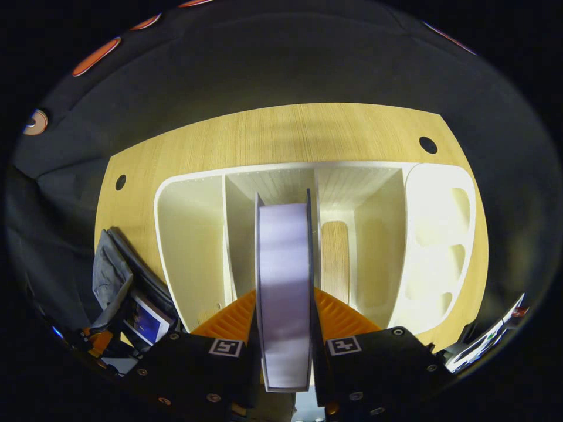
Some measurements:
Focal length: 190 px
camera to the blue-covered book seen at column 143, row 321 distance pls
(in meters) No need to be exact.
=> Estimated at 0.27 meters.
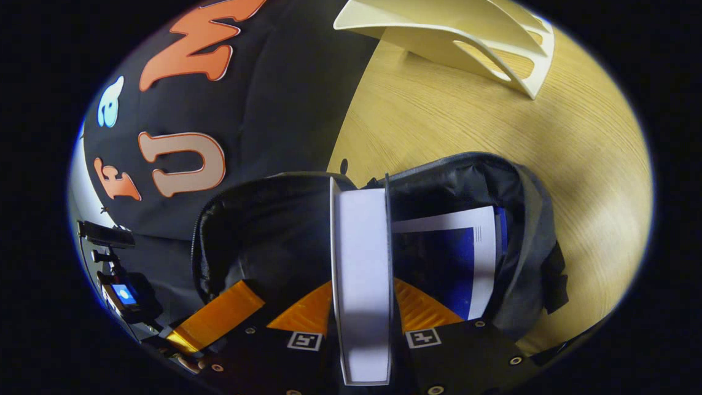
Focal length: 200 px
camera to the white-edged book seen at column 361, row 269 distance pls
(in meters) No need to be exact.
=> Estimated at 0.11 meters.
